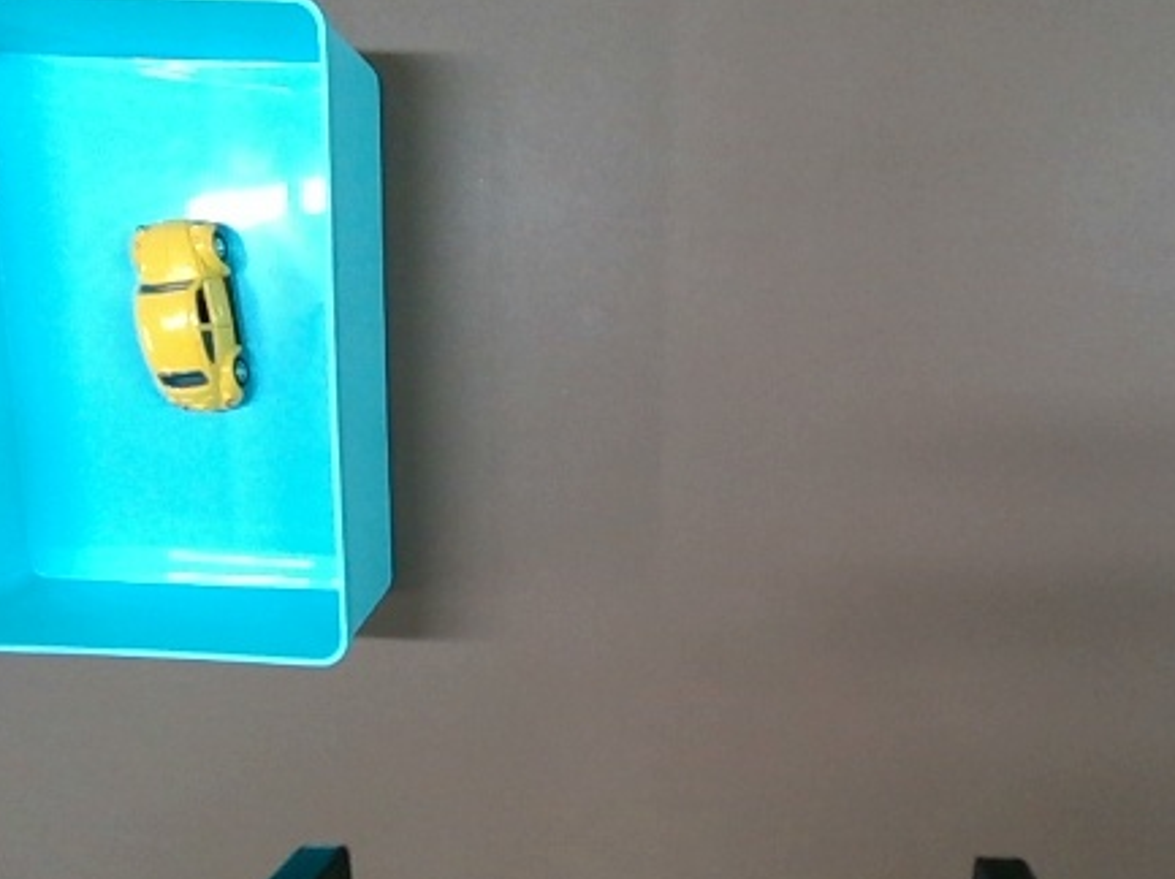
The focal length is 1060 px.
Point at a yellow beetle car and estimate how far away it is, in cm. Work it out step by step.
Location: (188, 313)
Endpoints: (170, 224), (202, 411)
Size in pixels = sqrt((202 - 170)**2 + (411 - 224)**2) = 190 px
True size ~ 10.2 cm
Distance from the camera = focal length * true size / size in pixels = 1060 * 10.2 / 190 = 56.9 cm
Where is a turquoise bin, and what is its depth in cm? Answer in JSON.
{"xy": [362, 318], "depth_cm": 55.6}
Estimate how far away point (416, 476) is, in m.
0.62
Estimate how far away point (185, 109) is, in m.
0.57
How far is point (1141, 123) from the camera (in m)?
0.57
